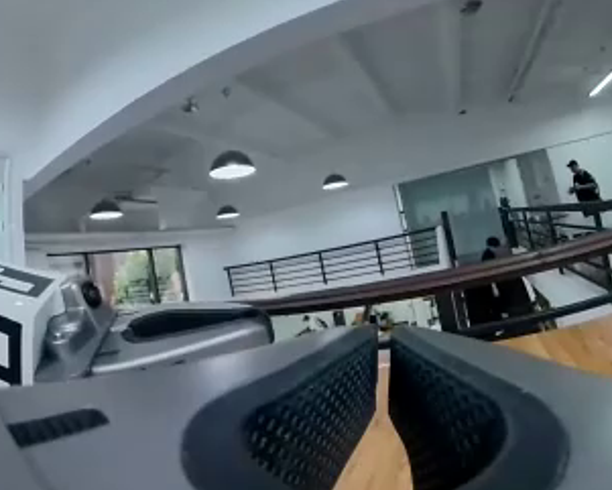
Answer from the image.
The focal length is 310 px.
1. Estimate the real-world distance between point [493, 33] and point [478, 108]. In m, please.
approx. 2.61 m
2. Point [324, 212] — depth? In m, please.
approx. 7.17 m
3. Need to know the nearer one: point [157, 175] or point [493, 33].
point [493, 33]
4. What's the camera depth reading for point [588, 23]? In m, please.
approx. 2.32 m
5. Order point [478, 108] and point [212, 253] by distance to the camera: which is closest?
point [478, 108]
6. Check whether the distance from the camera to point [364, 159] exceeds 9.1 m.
no
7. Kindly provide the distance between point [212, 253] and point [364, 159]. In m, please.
approx. 4.56 m
